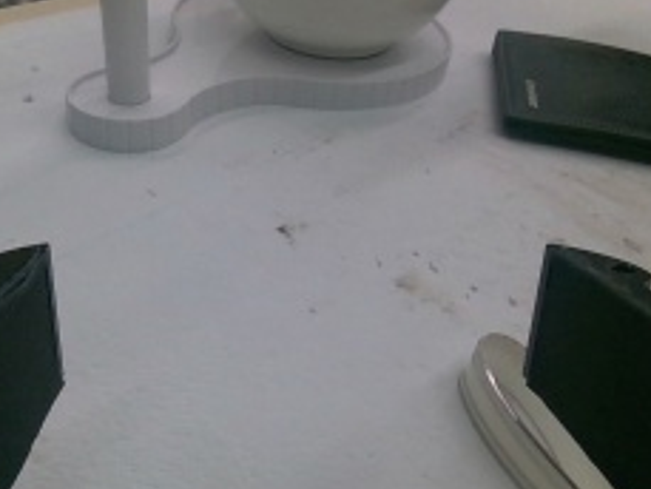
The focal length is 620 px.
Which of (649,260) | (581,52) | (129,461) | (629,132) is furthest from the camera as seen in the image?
(581,52)

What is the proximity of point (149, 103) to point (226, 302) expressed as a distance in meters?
0.12

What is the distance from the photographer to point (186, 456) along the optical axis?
163mm

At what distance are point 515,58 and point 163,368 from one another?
29.4 cm

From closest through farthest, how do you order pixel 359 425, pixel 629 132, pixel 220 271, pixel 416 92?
1. pixel 359 425
2. pixel 220 271
3. pixel 629 132
4. pixel 416 92

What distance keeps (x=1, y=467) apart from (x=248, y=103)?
0.27 meters

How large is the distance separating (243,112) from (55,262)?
0.463 feet

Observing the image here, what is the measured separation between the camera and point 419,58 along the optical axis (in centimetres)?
37.1

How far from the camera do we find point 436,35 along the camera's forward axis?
0.41 m

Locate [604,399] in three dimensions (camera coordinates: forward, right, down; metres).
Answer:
(0.092, 0.039, 0.022)

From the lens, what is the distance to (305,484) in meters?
0.16

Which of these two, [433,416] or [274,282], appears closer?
[433,416]

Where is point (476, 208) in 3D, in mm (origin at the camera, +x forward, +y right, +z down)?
(281, 64, -15)

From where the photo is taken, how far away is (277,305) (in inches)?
8.47

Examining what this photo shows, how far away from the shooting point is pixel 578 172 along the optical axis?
1.055ft

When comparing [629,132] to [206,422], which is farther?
[629,132]

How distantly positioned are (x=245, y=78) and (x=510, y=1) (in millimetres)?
304

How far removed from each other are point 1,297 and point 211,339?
12.1cm

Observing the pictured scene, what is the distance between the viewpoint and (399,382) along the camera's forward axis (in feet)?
0.65

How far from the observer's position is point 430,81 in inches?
14.33

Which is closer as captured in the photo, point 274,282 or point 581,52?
point 274,282

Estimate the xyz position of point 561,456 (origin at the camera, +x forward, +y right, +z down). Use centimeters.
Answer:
(16.9, 6.1, 5.6)

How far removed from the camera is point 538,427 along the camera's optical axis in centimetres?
17.6
